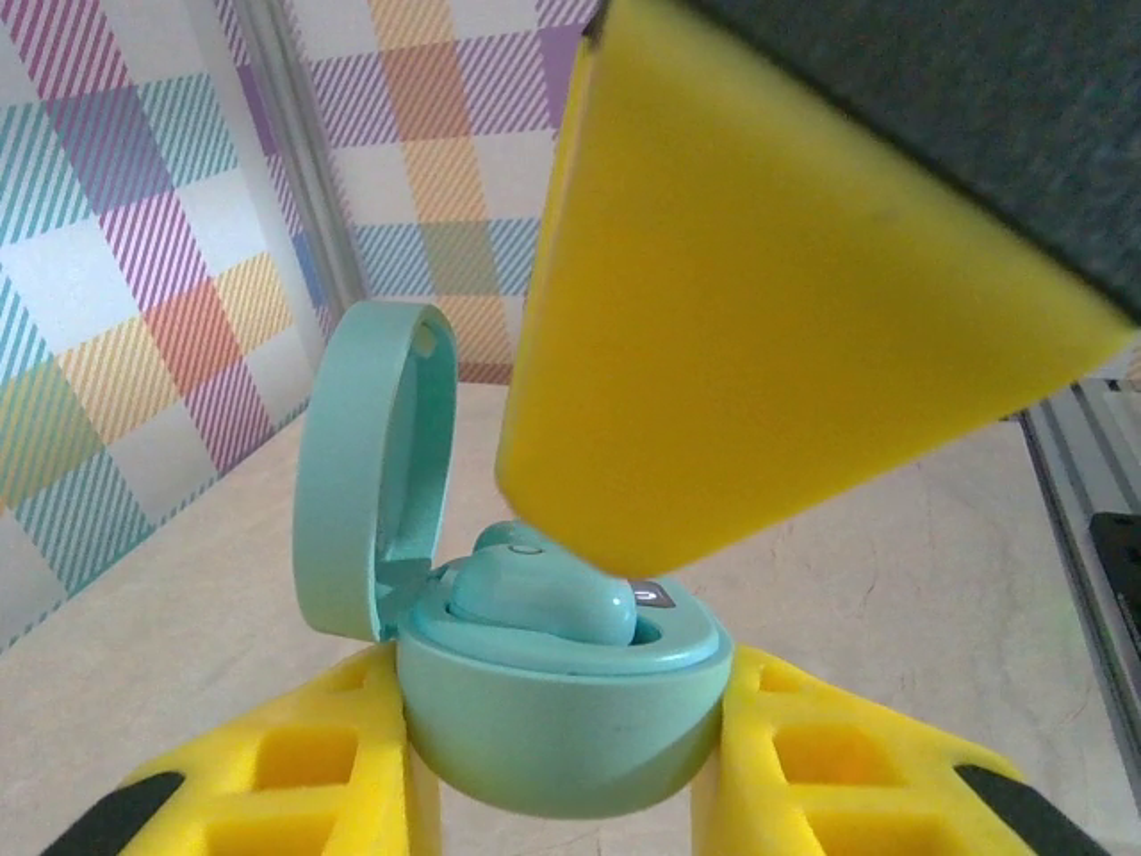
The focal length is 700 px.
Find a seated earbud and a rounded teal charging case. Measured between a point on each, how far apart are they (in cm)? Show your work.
Seated earbud: pixel (525, 587), depth ~ 7.3 cm
Rounded teal charging case: pixel (564, 685), depth ~ 6.3 cm
Difference across the image ~ 0.8 cm
Depth difference = 7.3 - 6.3 = 1.0 cm
Straight-line distance = sqrt(difference across the image**2 + depth difference**2) = sqrt(0.8**2 + 1.0**2) = 1.3 cm
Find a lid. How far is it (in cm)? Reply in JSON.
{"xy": [382, 402], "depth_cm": 6.5}
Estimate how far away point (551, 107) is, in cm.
67.8
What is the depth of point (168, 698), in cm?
45.3
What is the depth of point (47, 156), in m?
0.542
